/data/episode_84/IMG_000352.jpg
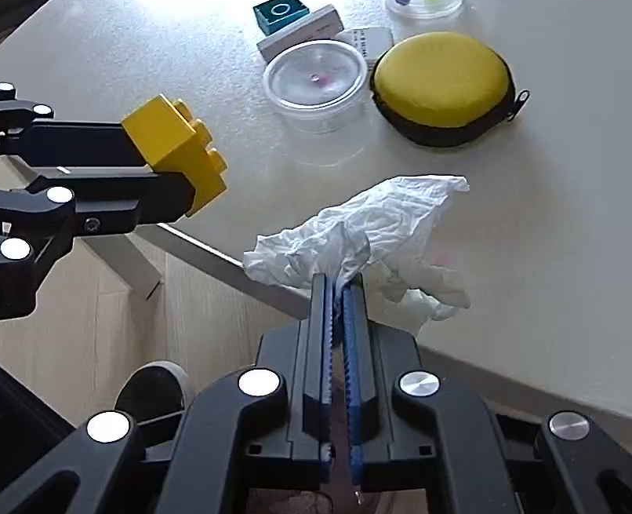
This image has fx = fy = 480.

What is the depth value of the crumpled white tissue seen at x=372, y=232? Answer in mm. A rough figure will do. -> about 130 millimeters
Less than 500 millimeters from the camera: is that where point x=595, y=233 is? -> yes
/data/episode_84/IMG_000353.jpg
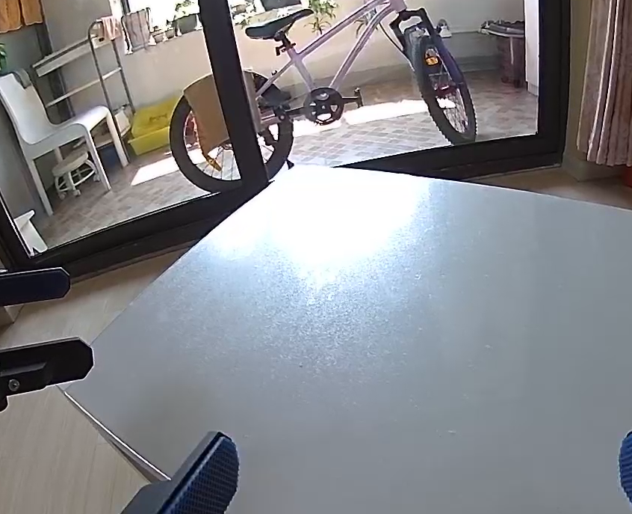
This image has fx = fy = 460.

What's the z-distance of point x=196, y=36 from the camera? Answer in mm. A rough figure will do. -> about 2783 millimeters
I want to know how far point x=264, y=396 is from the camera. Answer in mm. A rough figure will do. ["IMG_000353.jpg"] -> about 409 millimeters
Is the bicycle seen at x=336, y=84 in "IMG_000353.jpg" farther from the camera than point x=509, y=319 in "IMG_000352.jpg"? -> yes
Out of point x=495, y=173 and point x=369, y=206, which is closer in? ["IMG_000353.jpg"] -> point x=369, y=206
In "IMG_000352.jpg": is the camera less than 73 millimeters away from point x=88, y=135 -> no
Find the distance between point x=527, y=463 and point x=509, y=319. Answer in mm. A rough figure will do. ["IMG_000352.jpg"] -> about 138 millimeters
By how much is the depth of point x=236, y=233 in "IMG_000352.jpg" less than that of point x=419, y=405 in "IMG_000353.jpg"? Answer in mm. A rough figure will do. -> 111 millimeters
